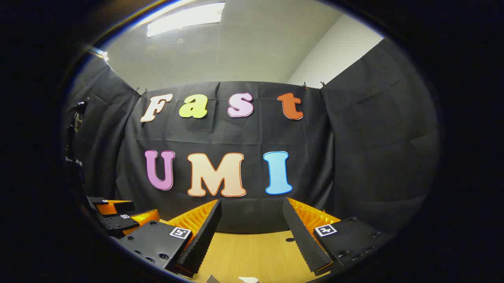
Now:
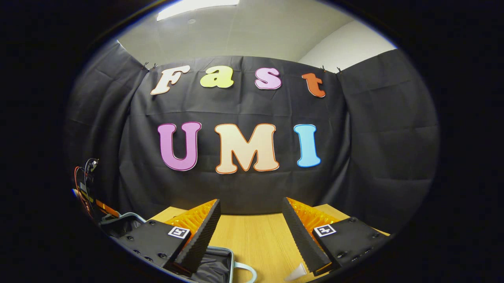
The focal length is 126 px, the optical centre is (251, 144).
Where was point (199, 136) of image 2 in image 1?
[174, 163]
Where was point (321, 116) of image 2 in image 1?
[296, 140]
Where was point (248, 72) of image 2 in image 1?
[222, 99]
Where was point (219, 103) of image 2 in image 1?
[193, 133]
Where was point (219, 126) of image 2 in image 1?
[191, 155]
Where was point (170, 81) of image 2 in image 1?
[155, 110]
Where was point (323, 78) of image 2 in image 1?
[303, 96]
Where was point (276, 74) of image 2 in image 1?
[249, 99]
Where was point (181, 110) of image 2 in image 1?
[162, 139]
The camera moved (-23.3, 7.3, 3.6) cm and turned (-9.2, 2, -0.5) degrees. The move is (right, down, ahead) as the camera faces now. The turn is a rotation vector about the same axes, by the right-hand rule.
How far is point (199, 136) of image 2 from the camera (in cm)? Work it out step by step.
Match in image 1: (174, 163)
Lens distortion: too large to triangulate
Depth ≈ 68.7 cm
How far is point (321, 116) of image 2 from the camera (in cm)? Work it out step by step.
Match in image 1: (296, 140)
Lens distortion: too large to triangulate
Depth ≈ 83.5 cm
